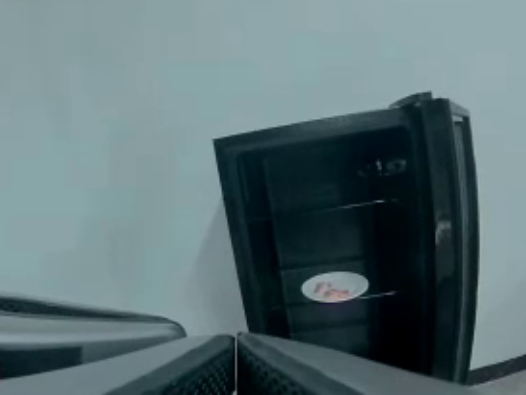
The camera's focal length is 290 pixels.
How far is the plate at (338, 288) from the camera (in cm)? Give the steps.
Real size ≈ 16.0 cm
Edges: (301, 288), (367, 288)
Apparent size = 367 - 301 = 66 px
Distance from the camera = focal length · real size / apparent size = 290 · 16.0 / 66 = 70.3 cm
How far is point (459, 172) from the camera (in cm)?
42.6
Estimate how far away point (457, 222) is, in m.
0.433
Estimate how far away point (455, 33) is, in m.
0.725
